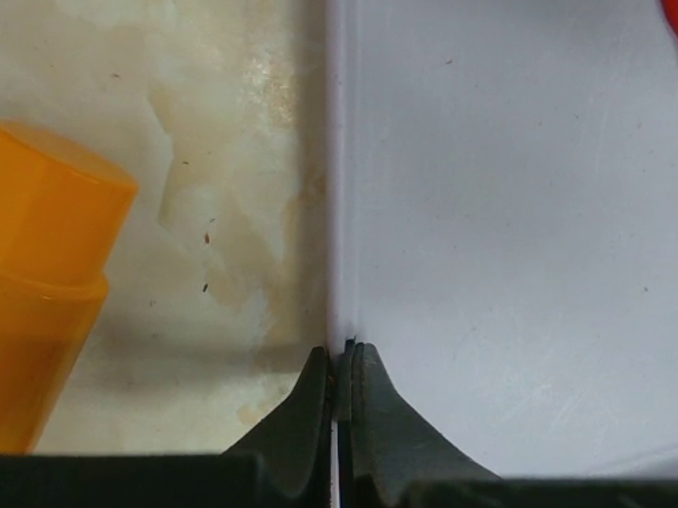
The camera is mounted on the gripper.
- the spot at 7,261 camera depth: 9.5 cm
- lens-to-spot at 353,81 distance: 12.5 cm
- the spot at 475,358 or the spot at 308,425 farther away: The spot at 475,358
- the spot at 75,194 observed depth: 9.7 cm
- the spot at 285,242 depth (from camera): 13.6 cm
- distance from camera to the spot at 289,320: 14.4 cm
